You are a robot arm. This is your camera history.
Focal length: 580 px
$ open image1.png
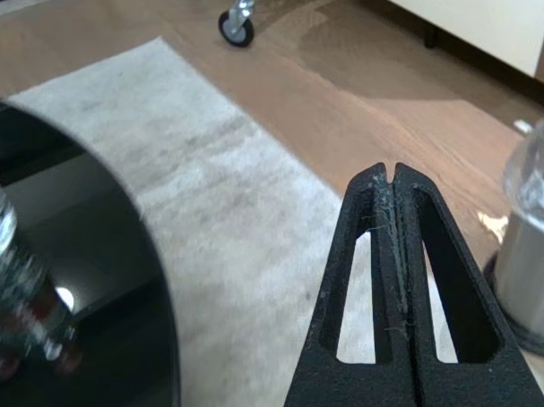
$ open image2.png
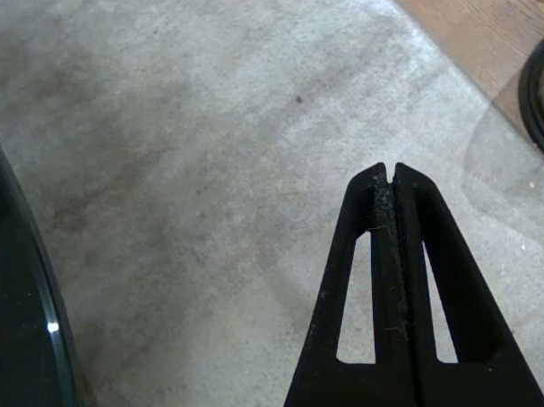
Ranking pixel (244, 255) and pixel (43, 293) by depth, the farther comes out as pixel (244, 255).
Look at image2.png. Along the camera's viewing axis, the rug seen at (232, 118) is seventy-nine centimetres out.
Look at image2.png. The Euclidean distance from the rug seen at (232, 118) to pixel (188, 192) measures twelve centimetres.
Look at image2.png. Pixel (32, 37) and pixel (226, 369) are fifty-four centimetres apart.
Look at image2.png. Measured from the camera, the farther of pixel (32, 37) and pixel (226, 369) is pixel (32, 37).
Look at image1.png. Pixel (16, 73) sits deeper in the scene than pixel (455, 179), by forty-three centimetres.
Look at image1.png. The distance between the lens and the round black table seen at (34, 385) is forty-two centimetres.
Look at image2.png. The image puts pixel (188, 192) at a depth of seventy-seven centimetres.
